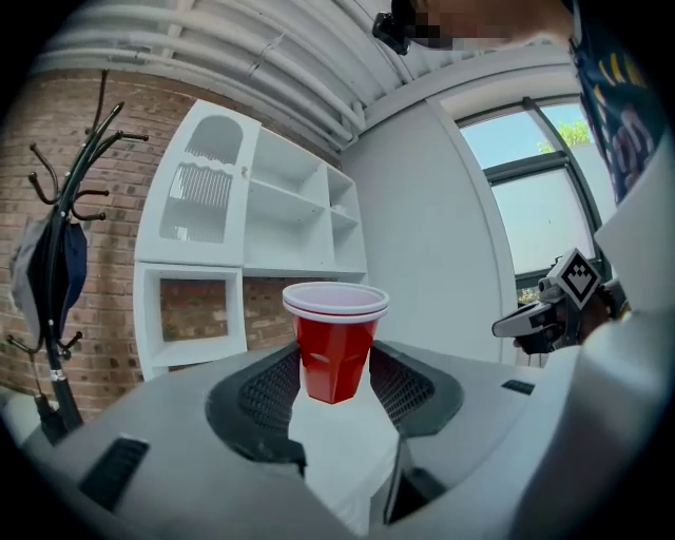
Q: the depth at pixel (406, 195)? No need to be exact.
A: 111 centimeters.
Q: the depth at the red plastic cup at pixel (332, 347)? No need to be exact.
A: 10 centimeters.
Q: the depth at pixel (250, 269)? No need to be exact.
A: 50 centimeters.
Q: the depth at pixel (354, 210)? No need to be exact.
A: 103 centimeters.
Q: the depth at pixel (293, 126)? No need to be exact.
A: 112 centimeters.
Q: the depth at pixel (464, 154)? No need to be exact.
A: 81 centimeters.
